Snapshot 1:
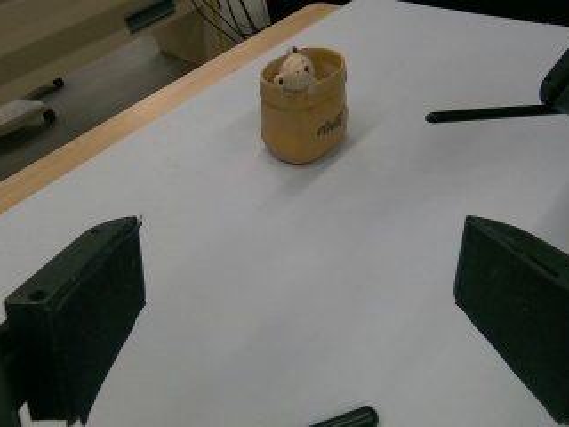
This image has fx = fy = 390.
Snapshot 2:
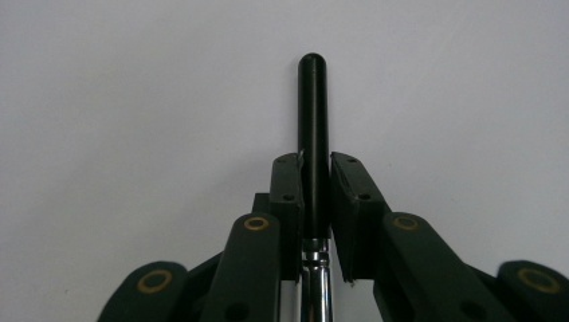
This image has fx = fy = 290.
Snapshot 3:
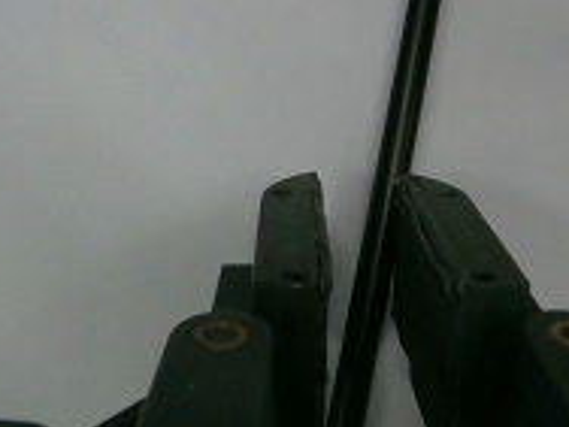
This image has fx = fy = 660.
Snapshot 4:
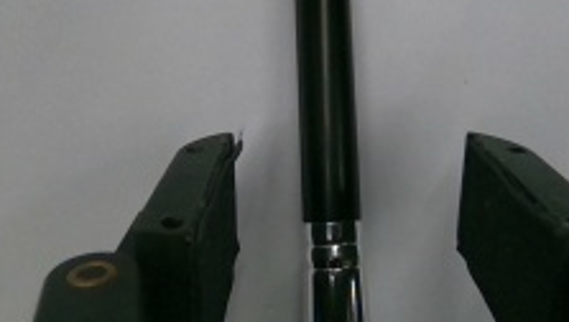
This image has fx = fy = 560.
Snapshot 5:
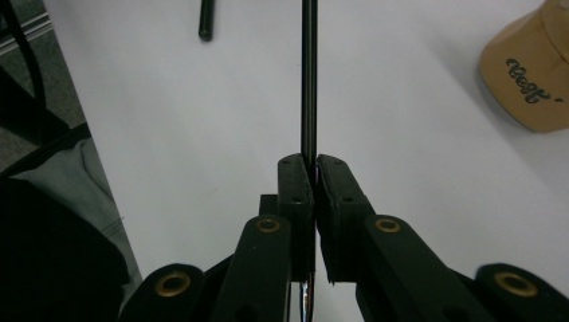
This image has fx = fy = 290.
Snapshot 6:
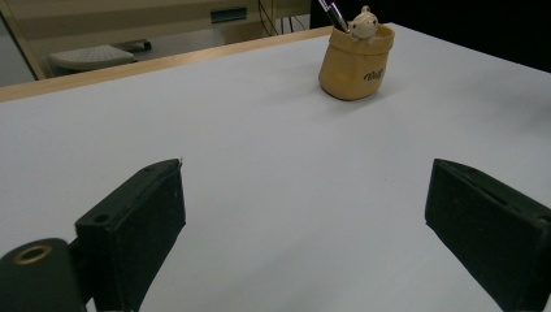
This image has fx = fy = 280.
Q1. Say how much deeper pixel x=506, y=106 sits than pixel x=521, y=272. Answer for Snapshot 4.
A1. 4.6 centimeters.

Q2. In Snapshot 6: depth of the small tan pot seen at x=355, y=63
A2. 32.9 centimeters.

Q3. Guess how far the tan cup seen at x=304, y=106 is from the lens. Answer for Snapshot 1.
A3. 32.2 centimeters.

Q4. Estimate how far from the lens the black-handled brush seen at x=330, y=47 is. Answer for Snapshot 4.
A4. 11.4 centimeters.

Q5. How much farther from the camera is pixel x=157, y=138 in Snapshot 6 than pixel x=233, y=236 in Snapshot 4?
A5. 18.0 centimeters.

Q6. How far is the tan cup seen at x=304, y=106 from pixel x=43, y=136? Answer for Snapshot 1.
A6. 173.0 centimeters.

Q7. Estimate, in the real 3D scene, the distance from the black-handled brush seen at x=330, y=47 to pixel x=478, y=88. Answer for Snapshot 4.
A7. 3.5 centimeters.

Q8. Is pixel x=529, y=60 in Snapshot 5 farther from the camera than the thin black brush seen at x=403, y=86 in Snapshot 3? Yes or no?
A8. Yes.

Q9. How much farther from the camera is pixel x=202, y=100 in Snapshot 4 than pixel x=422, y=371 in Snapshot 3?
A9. 4.1 centimeters.

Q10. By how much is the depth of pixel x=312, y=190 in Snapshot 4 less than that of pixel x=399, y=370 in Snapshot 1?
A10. 11.9 centimeters.

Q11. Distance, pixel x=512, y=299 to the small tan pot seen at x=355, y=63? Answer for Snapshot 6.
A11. 30.2 centimeters.

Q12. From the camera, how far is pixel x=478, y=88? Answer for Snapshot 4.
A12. 12.2 centimeters.

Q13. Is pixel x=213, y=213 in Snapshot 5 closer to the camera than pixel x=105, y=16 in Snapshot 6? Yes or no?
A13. Yes.

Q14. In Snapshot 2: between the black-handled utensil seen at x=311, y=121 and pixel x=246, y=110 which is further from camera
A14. Pixel x=246, y=110.

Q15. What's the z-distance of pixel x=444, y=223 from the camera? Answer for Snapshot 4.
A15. 12.1 centimeters.

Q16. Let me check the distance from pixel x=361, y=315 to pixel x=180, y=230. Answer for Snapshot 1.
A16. 16.8 centimeters.

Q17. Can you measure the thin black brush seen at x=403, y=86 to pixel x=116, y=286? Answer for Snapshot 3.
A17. 6.1 centimeters.

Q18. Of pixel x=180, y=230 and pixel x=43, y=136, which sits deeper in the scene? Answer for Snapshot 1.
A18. Pixel x=43, y=136.

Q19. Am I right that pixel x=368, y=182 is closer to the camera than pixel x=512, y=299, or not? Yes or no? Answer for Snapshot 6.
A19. No.

